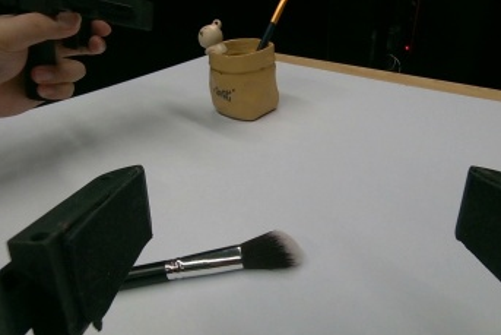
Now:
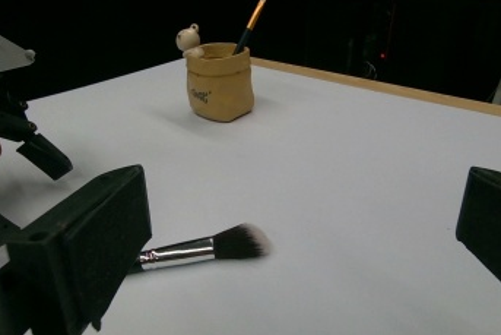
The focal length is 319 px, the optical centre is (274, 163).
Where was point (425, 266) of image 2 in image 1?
[476, 281]
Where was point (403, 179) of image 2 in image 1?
[444, 181]
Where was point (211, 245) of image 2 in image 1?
[238, 253]
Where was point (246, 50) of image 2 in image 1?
[270, 45]
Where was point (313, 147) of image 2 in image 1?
[342, 146]
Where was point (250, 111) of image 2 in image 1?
[275, 109]
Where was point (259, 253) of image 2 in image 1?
[290, 264]
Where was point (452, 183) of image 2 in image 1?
hidden
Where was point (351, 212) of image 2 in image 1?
[387, 218]
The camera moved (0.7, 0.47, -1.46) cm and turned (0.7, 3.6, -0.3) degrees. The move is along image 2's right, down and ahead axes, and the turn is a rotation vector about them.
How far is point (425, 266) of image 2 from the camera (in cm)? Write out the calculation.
Same point in image 1: (476, 281)
Lens distortion: small
Corrected for the turn = (476, 281) rotated by (-0.7, -3.6, 0.3) degrees = (449, 282)
Parallax in x = 449 − 425 = 24 px
Pixels from centre = 449 − 274 = 175 px
Depth = (focal length × move right − pixels from centre × move ahead) / parallax = (319 × 0.7 − 175 × (-1.46)) / 24 = (223.3 − (-255.5)) / 24 = 478.8 / 24 = 19.9 cm
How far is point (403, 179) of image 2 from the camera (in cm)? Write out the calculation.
Same point in image 1: (444, 181)
Lens distortion: small
Corrected for the turn = (444, 181) rotated by (-0.7, -3.6, 0.3) degrees = (419, 185)
Parallax in x = 419 − 403 = 16 px
Pixels from centre = 419 − 274 = 145 px
Depth = (focal length × move right − pixels from centre × move ahead) / parallax = (319 × 0.7 − 145 × (-1.46)) / 16 = (223.3 − (-211.7)) / 16 = 435 / 16 = 27.2 cm
